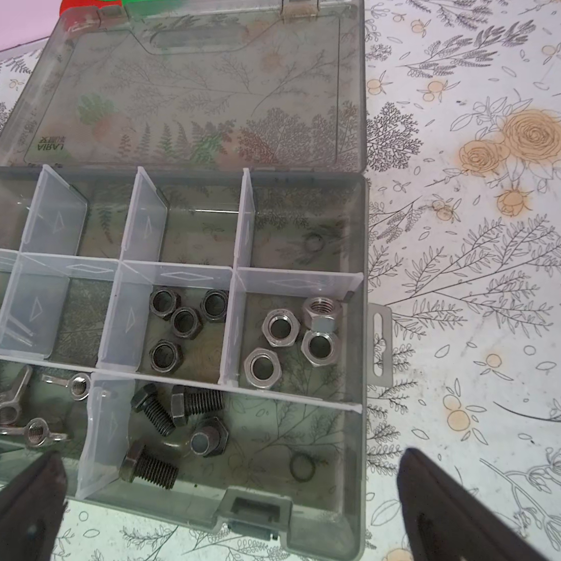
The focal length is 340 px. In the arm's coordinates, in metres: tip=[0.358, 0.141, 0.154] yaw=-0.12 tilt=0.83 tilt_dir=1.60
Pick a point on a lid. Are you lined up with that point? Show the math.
Lid: pixel (215, 81)
Where the gripper would land if lowered vertically: (269, 440)
Gap right in the image ≈ -0.040 m
Gap up in the image ≈ 0.285 m
Image right, in the arm's axes = (cos(yaw), sin(yaw)) = (cos(-0.12), sin(-0.12)) = (0.993, -0.120)
Image up, in the arm's axes = (-sin(yaw), cos(yaw)) = (0.120, 0.993)
Move = gap right · image right + gap up · image up = -0.040 · (0.993, -0.120) + 0.285 · (0.120, 0.993) = (-0.006, 0.288) m
Target = tip + move = (0.358, 0.141) + (-0.006, 0.288) = (0.352, 0.429) m
Length of the move = √((-0.006)² + 0.288²) = 0.288 m
Lined up (within 0.02 m)? 0.288 ≥ 0.02, so no
